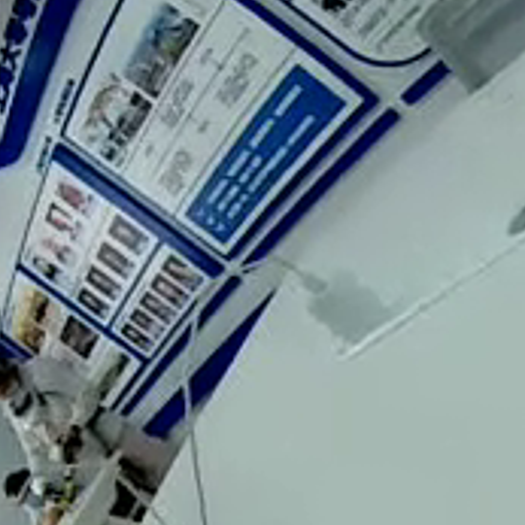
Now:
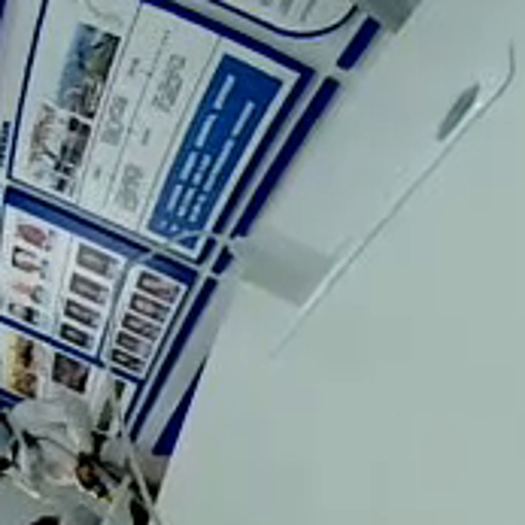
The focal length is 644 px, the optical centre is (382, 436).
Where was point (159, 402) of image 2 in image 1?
[159, 383]
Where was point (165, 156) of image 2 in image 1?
[217, 149]
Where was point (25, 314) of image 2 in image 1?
[48, 270]
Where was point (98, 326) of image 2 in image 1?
[116, 297]
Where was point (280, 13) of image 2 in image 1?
[358, 37]
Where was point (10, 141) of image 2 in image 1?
[71, 100]
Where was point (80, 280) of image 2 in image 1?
[109, 250]
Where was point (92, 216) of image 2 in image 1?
[134, 191]
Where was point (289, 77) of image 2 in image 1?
[353, 100]
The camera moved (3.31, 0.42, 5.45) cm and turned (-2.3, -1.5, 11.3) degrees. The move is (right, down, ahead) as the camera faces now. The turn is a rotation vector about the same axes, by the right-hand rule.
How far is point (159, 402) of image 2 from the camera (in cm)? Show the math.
Same point in image 1: (159, 383)
Lens distortion: too large to triangulate
Depth: about 367.1 cm
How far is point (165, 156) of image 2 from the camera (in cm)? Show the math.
Same point in image 1: (217, 149)
Lens distortion: too large to triangulate
Depth: about 226.4 cm
